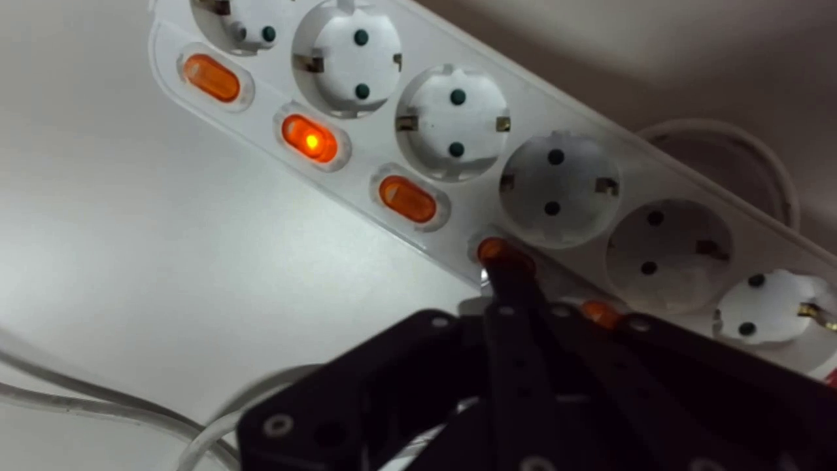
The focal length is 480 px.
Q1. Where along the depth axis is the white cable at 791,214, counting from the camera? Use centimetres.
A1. Roughly 18.7 centimetres from the viewpoint.

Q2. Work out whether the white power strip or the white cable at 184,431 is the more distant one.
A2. The more distant is the white cable.

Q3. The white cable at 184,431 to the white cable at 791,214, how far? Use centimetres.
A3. Somewhere around 30.7 centimetres.

